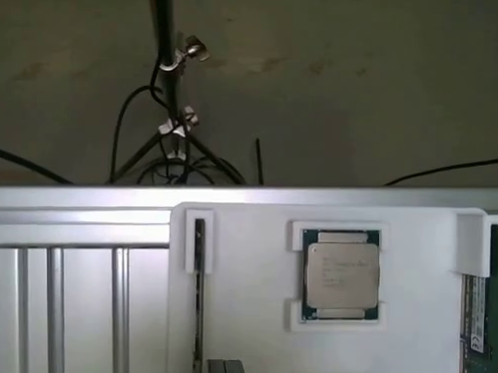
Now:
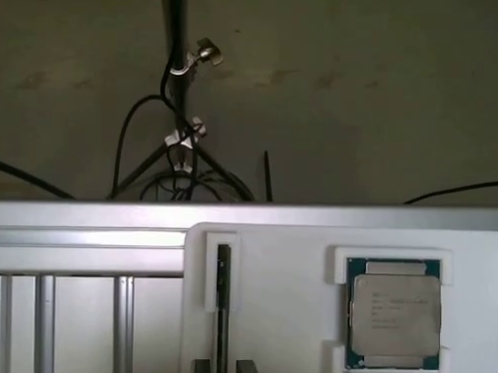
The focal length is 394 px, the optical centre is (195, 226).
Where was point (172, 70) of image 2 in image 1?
[161, 65]
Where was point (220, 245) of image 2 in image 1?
[196, 220]
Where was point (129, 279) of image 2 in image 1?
[124, 250]
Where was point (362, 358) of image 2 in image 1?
[315, 311]
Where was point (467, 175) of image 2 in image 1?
[453, 159]
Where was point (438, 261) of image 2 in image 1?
[378, 232]
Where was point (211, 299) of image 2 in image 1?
[190, 263]
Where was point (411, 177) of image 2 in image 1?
[399, 161]
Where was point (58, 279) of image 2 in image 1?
[65, 251]
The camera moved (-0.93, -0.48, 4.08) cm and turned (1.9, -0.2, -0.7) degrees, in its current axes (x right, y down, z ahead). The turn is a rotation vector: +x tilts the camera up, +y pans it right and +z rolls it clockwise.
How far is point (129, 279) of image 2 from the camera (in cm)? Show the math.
Match in image 1: (124, 250)
Lens distortion: small
Corrected for the turn = (124, 250) rotated by (-1.9, 0.2, 0.7) degrees = (125, 262)
Disparity in y = 262 − 279 = -17 px
Pixels from centre = 262 − 226 = 36 px
Depth = (focal length × move down − pixels from centre × move ahead) / disparity = (394 × (-0.48) − 36 × 4.08) / (-17) = (-189.12 − 146.88) / (-17) = -336 / (-17) = 19.8 cm
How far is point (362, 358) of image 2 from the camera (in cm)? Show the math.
Match in image 1: (315, 311)
Lens distortion: small
Corrected for the turn = (315, 311) rotated by (-1.9, 0.2, 0.7) degrees = (316, 326)
Disparity in x = 316 − 362 = -46 px
Pixels from centre = 316 − 195 = 121 px
Depth = (focal length × move right − pixels from centre × move ahead) / disparity = (394 × (-0.93) − 121 × 4.08) / (-46) = (-366.42 − 493.68) / (-46) = -860.1 / (-46) = 18.7 cm
